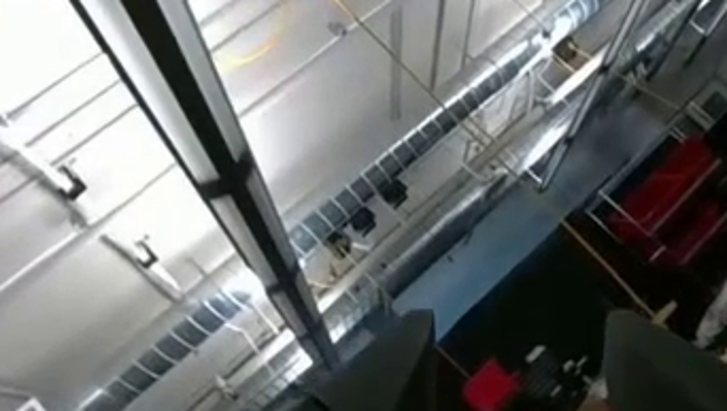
Query: Given 6 ft, is the point at (107, 341) nearer the camera than that?
Result: No.
Query: Given 30 ft, is the point at (222, 390) nearer the camera than that?
Result: Yes.
Query: Given 30 ft, is the point at (640, 111) nearer the camera than that?
Result: Yes.
